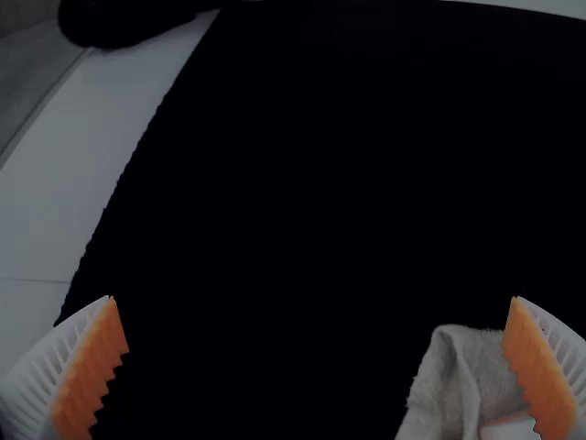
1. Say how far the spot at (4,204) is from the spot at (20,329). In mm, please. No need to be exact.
~183 millimeters
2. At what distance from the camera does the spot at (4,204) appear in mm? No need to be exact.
~436 millimeters
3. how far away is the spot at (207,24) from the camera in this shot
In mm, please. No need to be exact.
~707 millimeters
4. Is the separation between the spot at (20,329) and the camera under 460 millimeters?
yes
